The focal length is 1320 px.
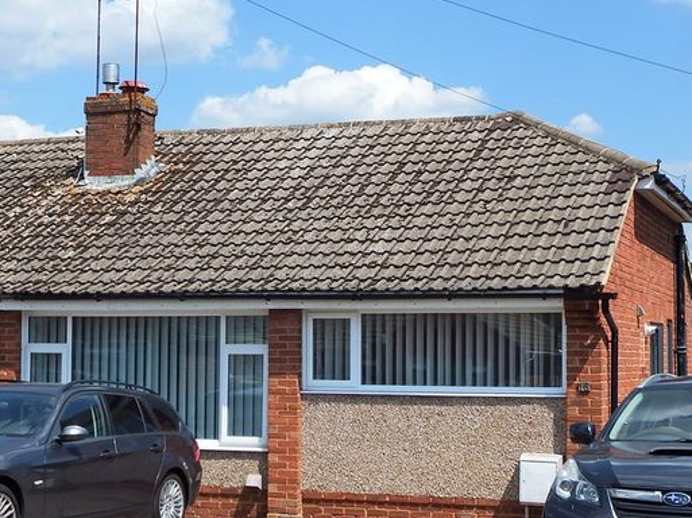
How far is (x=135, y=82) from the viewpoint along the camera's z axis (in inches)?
722

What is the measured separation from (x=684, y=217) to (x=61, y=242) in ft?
28.5

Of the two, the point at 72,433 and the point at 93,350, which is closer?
the point at 72,433

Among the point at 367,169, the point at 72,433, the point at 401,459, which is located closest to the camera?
the point at 72,433

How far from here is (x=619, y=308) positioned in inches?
576

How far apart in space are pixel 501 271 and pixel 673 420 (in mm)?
3974

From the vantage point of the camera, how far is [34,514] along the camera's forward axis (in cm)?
1096

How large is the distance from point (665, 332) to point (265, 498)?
23.6ft

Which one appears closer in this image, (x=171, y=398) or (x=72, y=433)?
(x=72, y=433)

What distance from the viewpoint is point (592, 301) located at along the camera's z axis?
12932 mm

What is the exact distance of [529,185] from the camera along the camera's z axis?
594 inches

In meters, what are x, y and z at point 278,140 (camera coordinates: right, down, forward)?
(-0.94, -1.63, 18.34)

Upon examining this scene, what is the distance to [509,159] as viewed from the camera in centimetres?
1596

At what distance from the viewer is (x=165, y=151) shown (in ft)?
61.4

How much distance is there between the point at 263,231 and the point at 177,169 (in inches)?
126

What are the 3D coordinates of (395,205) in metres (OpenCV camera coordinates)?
(0.58, -0.62, 15.34)

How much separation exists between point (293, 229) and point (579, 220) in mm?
3311

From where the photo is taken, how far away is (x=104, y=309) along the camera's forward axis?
14947mm

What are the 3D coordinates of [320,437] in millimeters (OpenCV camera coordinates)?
(-274, 1909, 14021)

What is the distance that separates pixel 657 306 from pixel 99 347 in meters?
7.43

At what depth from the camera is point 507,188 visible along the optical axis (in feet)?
49.7

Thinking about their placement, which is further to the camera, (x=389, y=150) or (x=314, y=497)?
(x=389, y=150)

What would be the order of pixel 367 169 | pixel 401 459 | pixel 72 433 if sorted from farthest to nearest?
pixel 367 169
pixel 401 459
pixel 72 433
